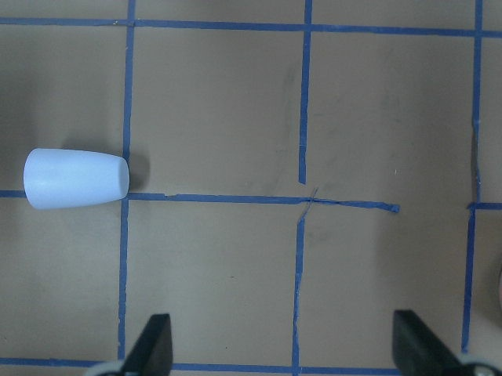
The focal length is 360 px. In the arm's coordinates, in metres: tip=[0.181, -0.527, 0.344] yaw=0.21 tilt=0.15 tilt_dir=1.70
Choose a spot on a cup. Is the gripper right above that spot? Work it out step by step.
Cup: at (63, 178)
Going straight down, the gripper lands at: (261, 242)
Gap right in the picture ≈ -0.234 m
Gap up in the picture ≈ 0.089 m
Picture right, in the arm's axes = (cos(yaw), sin(yaw)) = (cos(0.21), sin(0.21)) = (0.978, 0.208)
Picture up, in the arm's axes = (-sin(yaw), cos(yaw)) = (-0.208, 0.978)
Move = gap right · picture right + gap up · picture up = -0.234 · (0.978, 0.208) + 0.089 · (-0.208, 0.978) = (-0.247, 0.038) m
Target = tip + move = (0.181, -0.527) + (-0.247, 0.038) = (-0.066, -0.489) m
Length of the move = √((-0.247)² + 0.038²) = 0.250 m
Lined up (within 0.02 m)? 0.250 ≥ 0.02, so no
